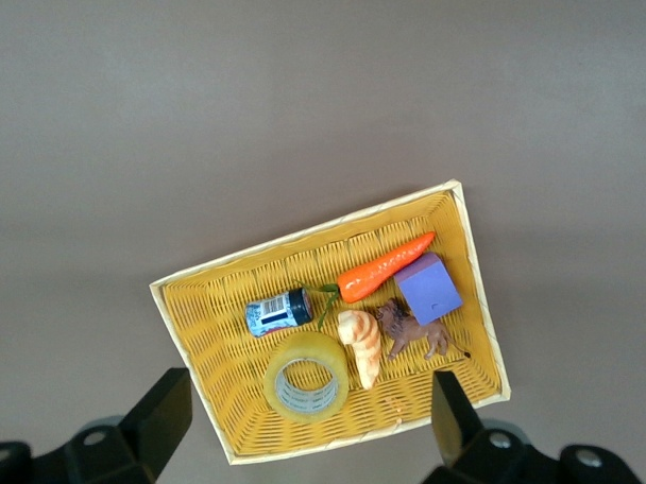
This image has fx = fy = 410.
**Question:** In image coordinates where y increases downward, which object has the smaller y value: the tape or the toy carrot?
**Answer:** the toy carrot

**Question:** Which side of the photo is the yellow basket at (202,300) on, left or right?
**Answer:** left

